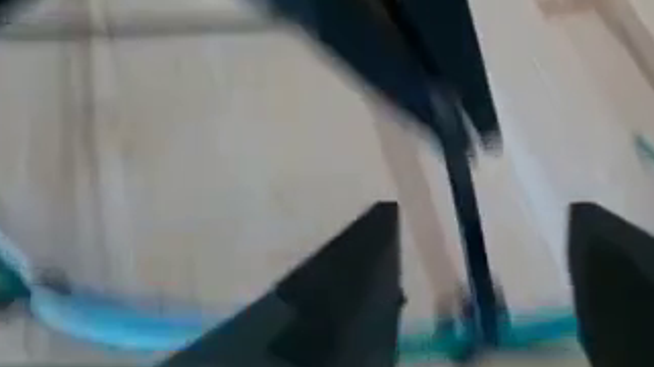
1. Is point (204, 266) set back farther from the camera than point (1, 9)? Return a boolean.
true
2. How far away from the viewer does point (9, 327) sit? Answer in a sentence.
It's roughly 21.0 cm from the lens.
3. How far is point (245, 15) from where the picture was taken? Tell me briefly.
26.6 cm.
4. i need the depth for point (528, 217)
Tell me briefly.
Maybe 22.3 cm.
